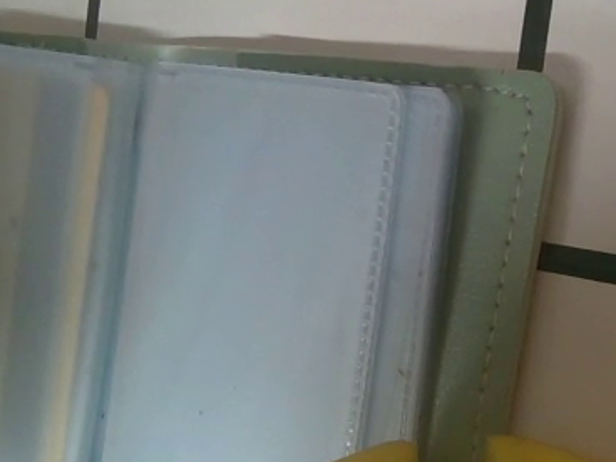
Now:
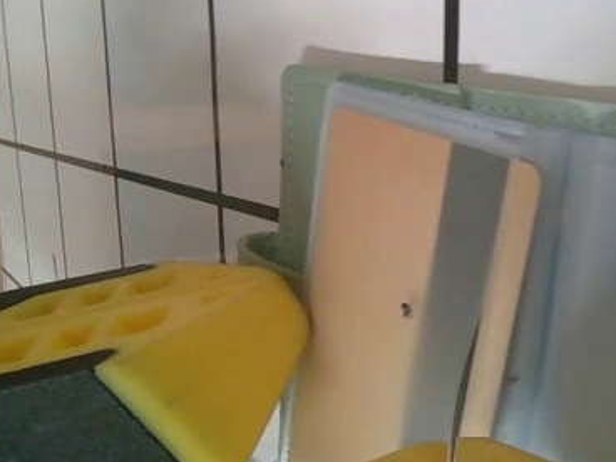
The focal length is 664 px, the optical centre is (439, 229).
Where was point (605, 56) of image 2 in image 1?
[200, 2]
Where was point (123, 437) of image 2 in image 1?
out of view
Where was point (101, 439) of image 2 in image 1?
out of view
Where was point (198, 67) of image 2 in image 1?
out of view
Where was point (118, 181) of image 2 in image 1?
out of view
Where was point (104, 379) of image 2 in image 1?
out of view
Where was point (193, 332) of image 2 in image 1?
out of view
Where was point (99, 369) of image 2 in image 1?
out of view
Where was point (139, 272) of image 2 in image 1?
out of view
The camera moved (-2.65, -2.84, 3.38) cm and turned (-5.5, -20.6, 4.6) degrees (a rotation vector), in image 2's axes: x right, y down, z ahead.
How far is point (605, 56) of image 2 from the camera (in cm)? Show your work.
Match in image 1: (200, 2)
Lens distortion: small
Corrected for the turn = (200, 2) rotated by (5.5, 20.6, -4.6) degrees = (425, -44)
Disparity in x = 425 - 605 = -180 px
Pixels from centre = 425 - 439 = -14 px
Depth = (focal length * move right - pixels from centre * move ahead) / disparity = (664 * (-2.65) - (-14) * 3.38) / (-180) = (-1759.6 - (-47.32)) / (-180) = -1712.28 / (-180) = 9.5 cm
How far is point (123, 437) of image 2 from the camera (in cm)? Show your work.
Match in image 1: out of view, so can't triangulate
Depth by eye: about 11.2 cm
